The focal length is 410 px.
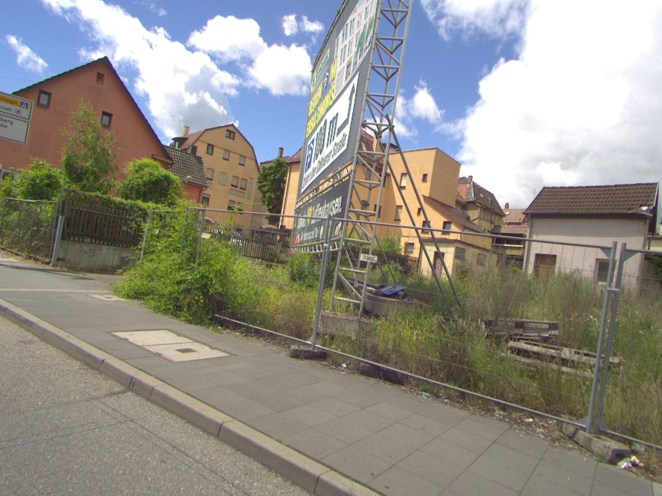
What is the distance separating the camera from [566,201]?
60.0 ft

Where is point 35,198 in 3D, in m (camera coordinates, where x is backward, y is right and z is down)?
(-16.38, -11.19, -1.79)

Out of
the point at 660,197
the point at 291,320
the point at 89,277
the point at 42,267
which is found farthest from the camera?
the point at 660,197

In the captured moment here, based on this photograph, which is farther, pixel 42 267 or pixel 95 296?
pixel 42 267

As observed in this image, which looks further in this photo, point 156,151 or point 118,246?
point 156,151

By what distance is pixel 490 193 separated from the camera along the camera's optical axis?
62.3 metres

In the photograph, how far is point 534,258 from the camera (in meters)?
18.4

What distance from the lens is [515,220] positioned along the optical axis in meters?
65.8

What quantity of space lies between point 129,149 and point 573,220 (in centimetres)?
2598

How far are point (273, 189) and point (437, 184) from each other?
20.2m

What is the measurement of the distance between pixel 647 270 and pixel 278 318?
18364mm

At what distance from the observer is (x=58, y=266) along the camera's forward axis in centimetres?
1316

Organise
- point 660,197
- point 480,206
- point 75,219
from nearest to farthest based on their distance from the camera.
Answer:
1. point 75,219
2. point 660,197
3. point 480,206

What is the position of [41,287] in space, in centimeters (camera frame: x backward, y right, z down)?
(-904, -611, 82)

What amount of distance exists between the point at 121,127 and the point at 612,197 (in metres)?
27.8

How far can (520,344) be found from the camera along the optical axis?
6486mm

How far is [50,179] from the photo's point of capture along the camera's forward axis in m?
17.3

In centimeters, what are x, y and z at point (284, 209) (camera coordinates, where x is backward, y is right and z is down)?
(-4687, -523, -418)

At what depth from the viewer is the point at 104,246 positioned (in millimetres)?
14222

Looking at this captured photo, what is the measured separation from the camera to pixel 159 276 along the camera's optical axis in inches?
336

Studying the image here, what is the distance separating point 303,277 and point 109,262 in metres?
8.78

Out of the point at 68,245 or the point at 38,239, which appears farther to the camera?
the point at 38,239

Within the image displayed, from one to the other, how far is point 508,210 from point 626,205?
184 ft
